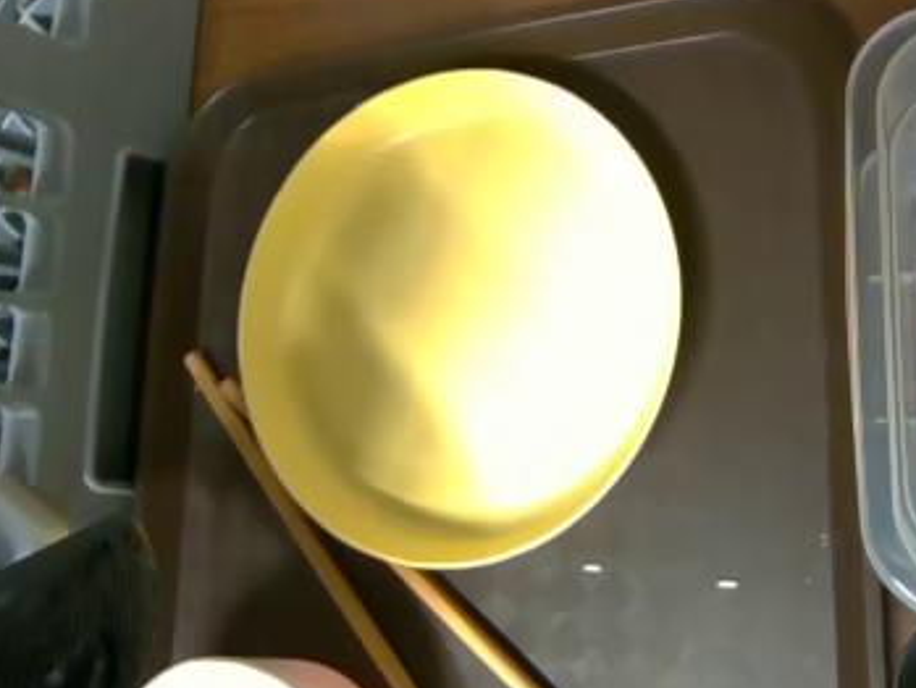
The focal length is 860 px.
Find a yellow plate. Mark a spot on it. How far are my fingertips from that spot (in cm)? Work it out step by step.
Where the fingertips would meet: at (562, 595), depth ≈ 9.5 cm
Yellow plate: at (463, 298), depth ≈ 33.4 cm
Forward = object depth − fingertip depth = 33.4 − 9.5 = 23.9 cm
Right of the fingertips ≈ -4.0 cm
Down from the fingertips ≈ -2.9 cm
Straight-line distance = √(forward² + right² + down²) = √(23.9² + (-4.0)² + (-2.9)²) = 24.4 cm
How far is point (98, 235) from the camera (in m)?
0.367
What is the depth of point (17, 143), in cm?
34.3
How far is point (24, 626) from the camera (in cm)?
7.4
